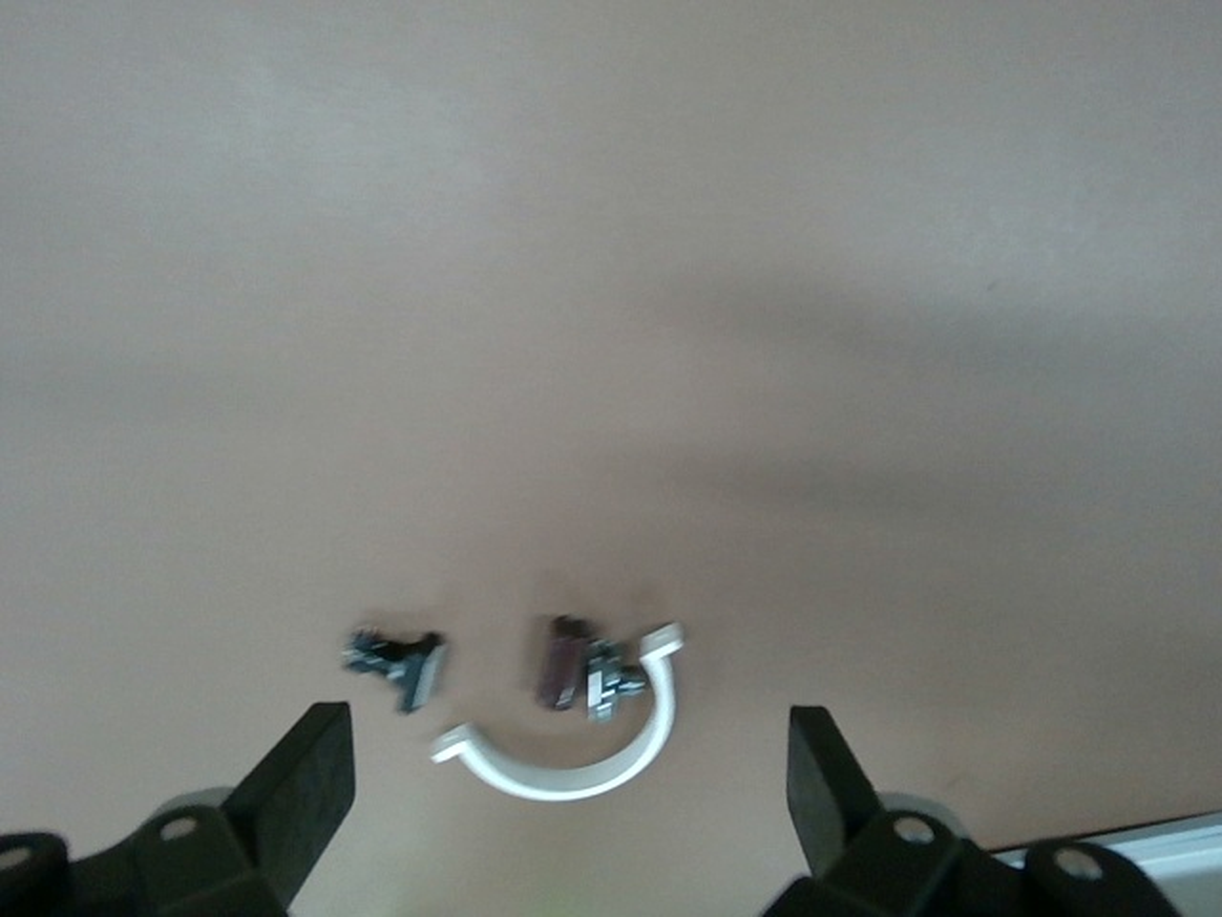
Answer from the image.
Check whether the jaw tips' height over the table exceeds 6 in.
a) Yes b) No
a

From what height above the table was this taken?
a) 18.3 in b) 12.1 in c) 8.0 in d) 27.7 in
a

